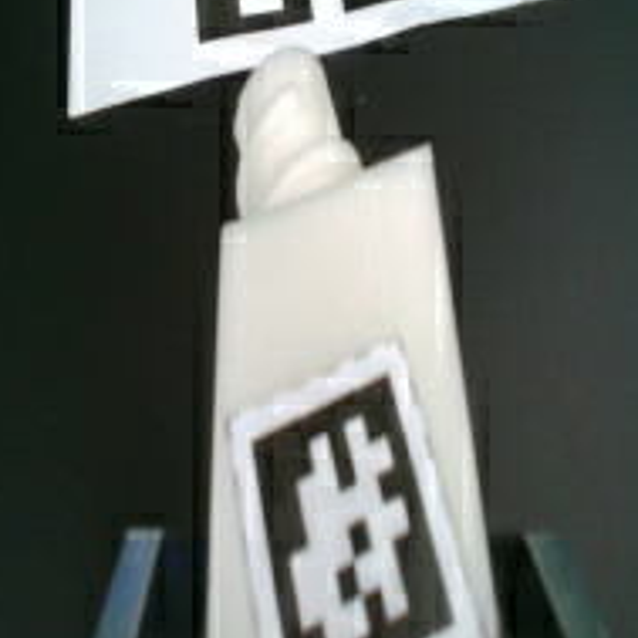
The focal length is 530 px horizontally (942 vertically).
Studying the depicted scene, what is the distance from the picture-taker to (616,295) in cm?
18.9

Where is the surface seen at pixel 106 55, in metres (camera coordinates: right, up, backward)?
(-0.087, 0.060, -0.214)

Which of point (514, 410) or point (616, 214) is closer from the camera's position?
point (514, 410)

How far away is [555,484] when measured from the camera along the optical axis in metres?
0.170

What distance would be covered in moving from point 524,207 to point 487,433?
55 millimetres

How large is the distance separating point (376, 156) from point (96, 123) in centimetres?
10.9

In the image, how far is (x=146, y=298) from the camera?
18.4cm

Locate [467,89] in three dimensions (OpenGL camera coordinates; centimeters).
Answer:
(5.9, 5.2, -21.3)

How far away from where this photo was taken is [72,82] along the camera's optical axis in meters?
0.210

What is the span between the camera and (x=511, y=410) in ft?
0.578

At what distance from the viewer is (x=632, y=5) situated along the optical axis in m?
0.228

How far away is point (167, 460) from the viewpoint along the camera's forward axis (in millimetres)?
169

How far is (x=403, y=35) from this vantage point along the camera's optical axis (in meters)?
0.221

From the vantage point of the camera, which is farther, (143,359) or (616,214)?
(616,214)

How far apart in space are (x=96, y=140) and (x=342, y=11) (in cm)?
10.4

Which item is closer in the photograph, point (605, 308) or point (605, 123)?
point (605, 308)

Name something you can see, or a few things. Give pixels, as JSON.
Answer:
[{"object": "held leg", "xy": [329, 325]}, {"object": "black-and-white tag", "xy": [346, 528]}, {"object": "ribbed peg", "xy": [285, 123]}]

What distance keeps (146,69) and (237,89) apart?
0.038 meters
